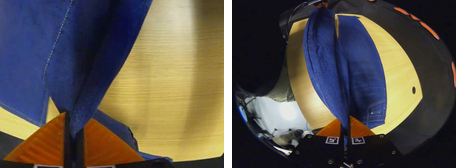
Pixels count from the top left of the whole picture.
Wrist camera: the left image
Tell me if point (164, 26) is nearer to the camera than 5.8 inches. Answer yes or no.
no

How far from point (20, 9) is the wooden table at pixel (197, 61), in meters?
approx 0.342 meters

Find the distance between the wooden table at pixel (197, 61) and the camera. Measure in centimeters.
The wooden table at pixel (197, 61) sits about 28.0 centimeters away.

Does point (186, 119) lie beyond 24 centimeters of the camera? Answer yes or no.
yes

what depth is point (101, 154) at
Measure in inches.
It's about 3.9 inches away.

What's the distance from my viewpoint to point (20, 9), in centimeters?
Estimated at 27.9 centimeters.

